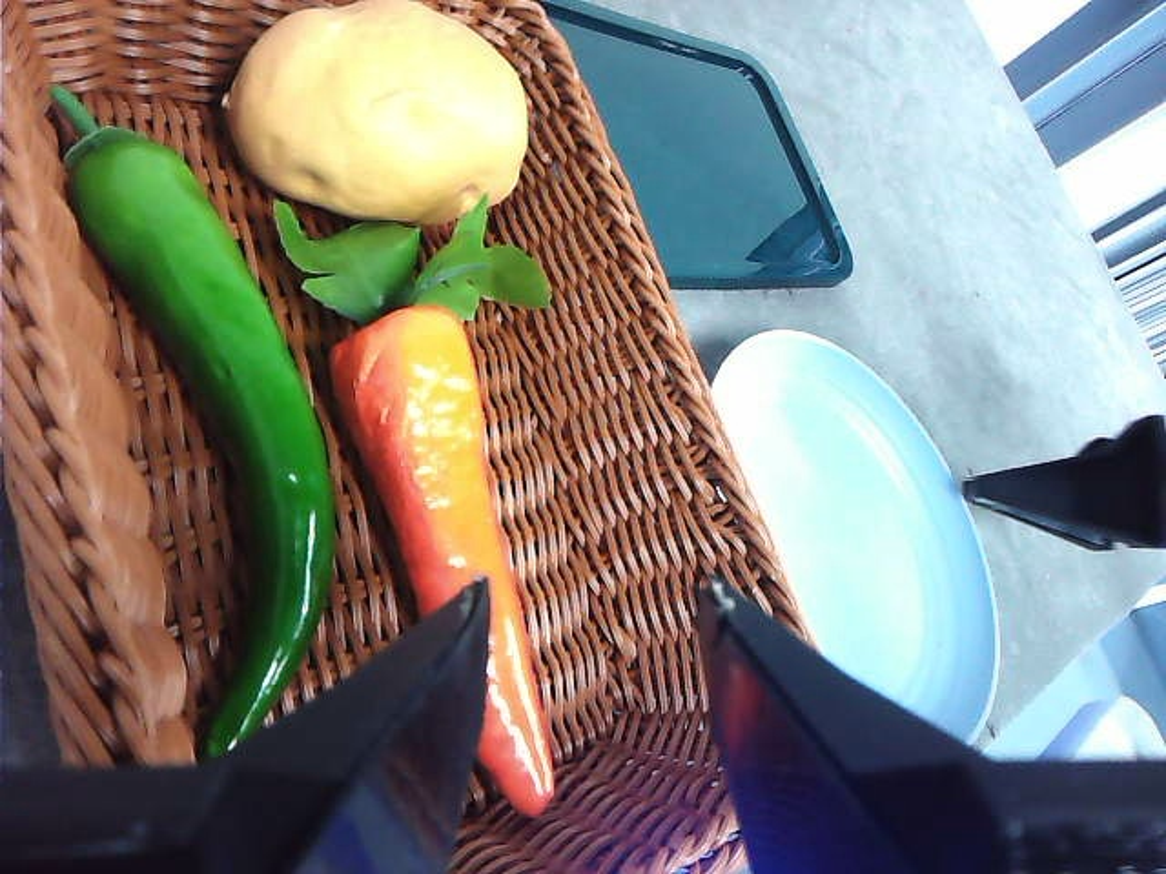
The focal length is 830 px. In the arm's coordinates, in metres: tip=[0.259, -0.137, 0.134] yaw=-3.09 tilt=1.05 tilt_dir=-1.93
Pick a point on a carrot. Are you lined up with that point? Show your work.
Carrot: pixel (403, 372)
Going straight down, the gripper lands at: (328, 744)
Error right in the picture ≈ -0.012 m (measured in the arm's xy plane; from this camera angle, the point appears right of the landing spot)
Error up in the picture ≈ 0.088 m
Picture right, in the arm's axes = (cos(yaw), sin(yaw)) = (cos(-3.09), sin(-3.09)) = (-0.999, -0.052)
Picture up, in the arm's axes = (-sin(yaw), cos(yaw)) = (0.052, -0.999)
Move = error right × picture right + error up × picture up = -0.012 × (-0.999, -0.052) + 0.088 × (0.052, -0.999) = (0.017, -0.087) m
New position = tip + move = (0.259, -0.137) + (0.017, -0.087) = (0.276, -0.224) m
Length of the move = √(0.017² + (-0.087)²) = 0.089 m
Lined up (within 0.02 m)? 0.089 ≥ 0.02, so no
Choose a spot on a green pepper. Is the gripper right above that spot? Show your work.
Green pepper: pixel (148, 217)
Going straight down, the gripper lands at: (328, 744)
Error right in the picture ≈ -0.080 m
Error up in the picture ≈ 0.109 m
Picture right, in the arm's axes = (cos(yaw), sin(yaw)) = (cos(-3.09), sin(-3.09)) = (-0.999, -0.052)
Picture up, in the arm's axes = (-sin(yaw), cos(yaw)) = (0.052, -0.999)
Move = error right × picture right + error up × picture up = -0.080 × (-0.999, -0.052) + 0.109 × (0.052, -0.999) = (0.086, -0.105) m
New position = tip + move = (0.259, -0.137) + (0.086, -0.105) = (0.345, -0.242) m
Length of the move = √(0.086² + (-0.105)²) = 0.136 m
Lined up (within 0.02 m)? 0.136 ≥ 0.02, so no
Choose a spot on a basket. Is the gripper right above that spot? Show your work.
Basket: pixel (625, 499)
Going straight down, the gripper lands at: (328, 744)
Error right in the picture ≈ 0.079 m
Error up in the picture ≈ 0.085 m
Picture right, in the arm's axes = (cos(yaw), sin(yaw)) = (cos(-3.09), sin(-3.09)) = (-0.999, -0.052)
Picture up, in the arm's axes = (-sin(yaw), cos(yaw)) = (0.052, -0.999)
Move = error right × picture right + error up × picture up = 0.079 × (-0.999, -0.052) + 0.085 × (0.052, -0.999) = (-0.075, -0.089) m
New position = tip + move = (0.259, -0.137) + (-0.075, -0.089) = (0.184, -0.226) m
Length of the move = √((-0.075)² + (-0.089)²) = 0.116 m
Lined up (within 0.02 m)? 0.116 ≥ 0.02, so no
